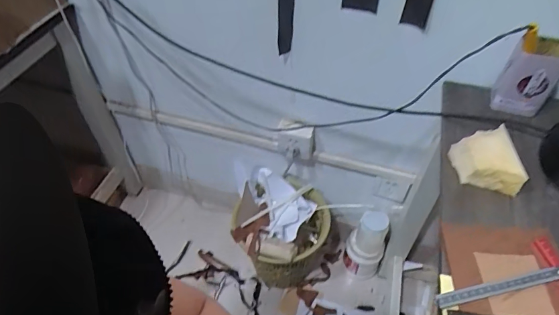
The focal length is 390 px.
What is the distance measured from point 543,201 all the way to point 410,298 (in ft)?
2.409

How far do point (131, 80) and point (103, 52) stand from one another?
11.0 cm

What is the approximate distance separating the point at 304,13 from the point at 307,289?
82.9 cm

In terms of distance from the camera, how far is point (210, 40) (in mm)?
618

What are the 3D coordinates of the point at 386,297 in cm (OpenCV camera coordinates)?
(30.7, 40.3, 110.9)

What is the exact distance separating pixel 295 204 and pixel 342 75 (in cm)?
35.8

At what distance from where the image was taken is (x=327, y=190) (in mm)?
1083

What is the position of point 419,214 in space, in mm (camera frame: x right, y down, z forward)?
(337, 138, 931)

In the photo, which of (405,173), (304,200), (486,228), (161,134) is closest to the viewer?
(486,228)

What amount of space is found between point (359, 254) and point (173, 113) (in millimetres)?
661

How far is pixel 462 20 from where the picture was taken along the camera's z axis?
69.7 centimetres

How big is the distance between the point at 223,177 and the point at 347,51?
0.617 m

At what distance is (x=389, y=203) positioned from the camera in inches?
39.78

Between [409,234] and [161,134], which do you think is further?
[161,134]

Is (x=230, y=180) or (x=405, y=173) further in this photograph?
(x=230, y=180)

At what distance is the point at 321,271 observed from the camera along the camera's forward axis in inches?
47.37

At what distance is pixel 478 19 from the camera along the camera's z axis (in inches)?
27.93

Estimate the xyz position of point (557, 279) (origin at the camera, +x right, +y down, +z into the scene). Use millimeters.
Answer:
(322, 141, 448)

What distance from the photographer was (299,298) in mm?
1160

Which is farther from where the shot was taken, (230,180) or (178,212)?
(178,212)

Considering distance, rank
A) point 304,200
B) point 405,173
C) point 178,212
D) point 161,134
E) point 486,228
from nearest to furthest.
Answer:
point 486,228, point 405,173, point 304,200, point 161,134, point 178,212

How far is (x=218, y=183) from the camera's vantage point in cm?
132.6

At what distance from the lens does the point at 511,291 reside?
1.454 ft
